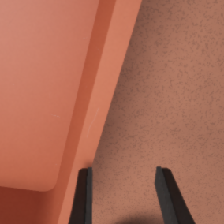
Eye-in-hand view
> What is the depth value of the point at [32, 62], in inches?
5.2 inches.
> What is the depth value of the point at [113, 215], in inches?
7.8 inches.
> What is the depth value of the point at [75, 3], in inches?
4.8 inches.
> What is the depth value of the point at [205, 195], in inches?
7.8 inches.
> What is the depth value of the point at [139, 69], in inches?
5.7 inches.
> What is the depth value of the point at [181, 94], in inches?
6.1 inches.
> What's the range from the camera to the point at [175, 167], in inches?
7.2 inches.
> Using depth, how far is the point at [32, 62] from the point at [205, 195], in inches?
6.0 inches.
